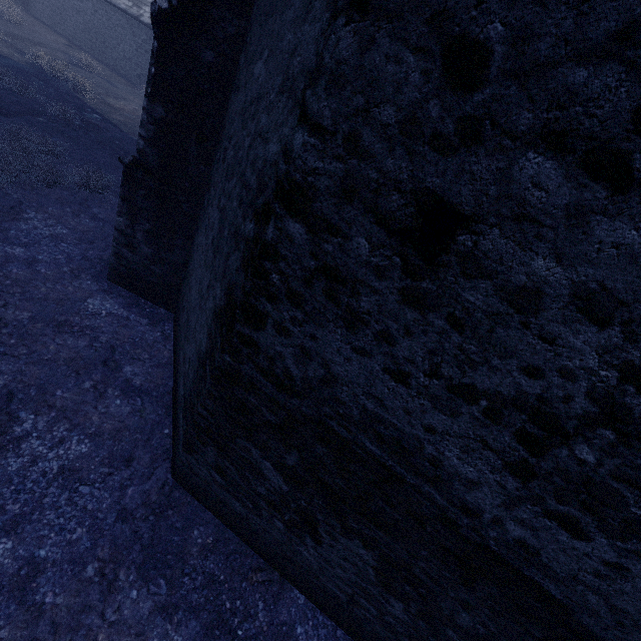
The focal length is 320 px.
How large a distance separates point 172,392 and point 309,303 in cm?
352

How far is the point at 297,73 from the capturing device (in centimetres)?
201

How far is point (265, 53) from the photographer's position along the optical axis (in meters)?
2.76

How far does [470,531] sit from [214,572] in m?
2.72

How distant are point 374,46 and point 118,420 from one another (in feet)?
15.1

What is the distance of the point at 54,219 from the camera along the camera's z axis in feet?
21.0

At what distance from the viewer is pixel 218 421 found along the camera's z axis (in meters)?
3.04

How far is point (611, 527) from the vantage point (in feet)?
5.75

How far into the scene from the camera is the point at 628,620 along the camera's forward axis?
1925mm

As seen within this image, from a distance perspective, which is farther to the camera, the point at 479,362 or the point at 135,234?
the point at 135,234

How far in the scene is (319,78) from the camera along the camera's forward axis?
171 centimetres

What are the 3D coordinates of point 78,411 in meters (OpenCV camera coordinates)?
(-2.98, 1.12, 3.95)

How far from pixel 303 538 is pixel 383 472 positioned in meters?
1.40

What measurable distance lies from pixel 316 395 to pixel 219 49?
4139 millimetres

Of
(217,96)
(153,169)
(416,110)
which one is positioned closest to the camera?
(416,110)

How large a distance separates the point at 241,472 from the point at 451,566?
194 centimetres

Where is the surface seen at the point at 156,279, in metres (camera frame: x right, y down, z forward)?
(-2.85, -0.71, 5.58)

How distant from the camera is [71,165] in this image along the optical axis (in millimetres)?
8234

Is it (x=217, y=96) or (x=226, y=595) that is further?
(x=217, y=96)

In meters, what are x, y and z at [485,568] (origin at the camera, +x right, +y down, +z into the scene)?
(1.16, 1.74, 2.26)

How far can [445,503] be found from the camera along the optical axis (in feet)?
7.20

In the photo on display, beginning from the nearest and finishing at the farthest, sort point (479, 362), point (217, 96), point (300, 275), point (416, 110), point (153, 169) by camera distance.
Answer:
1. point (416, 110)
2. point (479, 362)
3. point (300, 275)
4. point (217, 96)
5. point (153, 169)

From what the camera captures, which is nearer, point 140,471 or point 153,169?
point 140,471
